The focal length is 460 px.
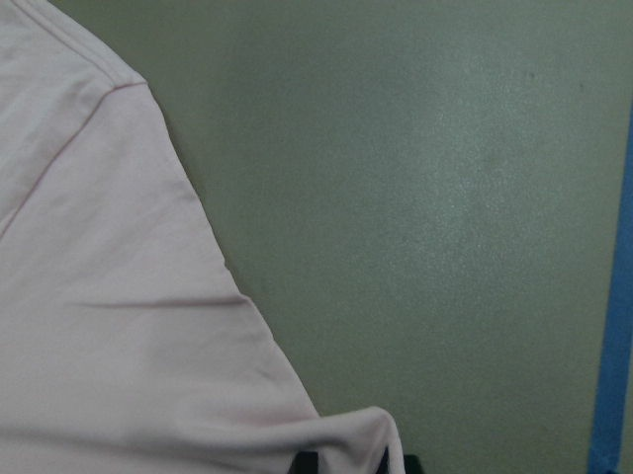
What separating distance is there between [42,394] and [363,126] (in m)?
0.16

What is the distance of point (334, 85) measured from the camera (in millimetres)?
199

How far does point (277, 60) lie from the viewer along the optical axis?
20.3 centimetres

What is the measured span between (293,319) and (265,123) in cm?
8.3

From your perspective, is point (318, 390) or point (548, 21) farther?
point (548, 21)

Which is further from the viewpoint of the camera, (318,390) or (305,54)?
(305,54)

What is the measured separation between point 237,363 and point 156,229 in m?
0.06

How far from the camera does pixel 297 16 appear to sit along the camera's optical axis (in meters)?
0.21

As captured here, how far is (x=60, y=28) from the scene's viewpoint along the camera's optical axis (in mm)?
210

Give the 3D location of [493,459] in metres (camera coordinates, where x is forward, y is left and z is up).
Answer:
(0.153, -0.059, -0.075)

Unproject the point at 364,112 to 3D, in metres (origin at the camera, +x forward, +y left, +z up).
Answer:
(0.194, -0.020, 0.052)

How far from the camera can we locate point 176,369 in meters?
0.16

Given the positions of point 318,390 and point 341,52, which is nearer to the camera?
point 318,390

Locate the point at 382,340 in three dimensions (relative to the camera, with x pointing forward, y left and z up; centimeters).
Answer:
(16.6, -2.3, -3.8)

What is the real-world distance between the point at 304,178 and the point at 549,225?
9.8cm

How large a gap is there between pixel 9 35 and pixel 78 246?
0.370 feet

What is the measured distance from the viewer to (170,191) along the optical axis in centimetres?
18.5

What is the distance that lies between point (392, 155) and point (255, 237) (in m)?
0.07

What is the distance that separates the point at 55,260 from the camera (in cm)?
17.7

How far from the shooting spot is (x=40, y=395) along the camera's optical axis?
0.16 m

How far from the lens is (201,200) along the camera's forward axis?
184 millimetres
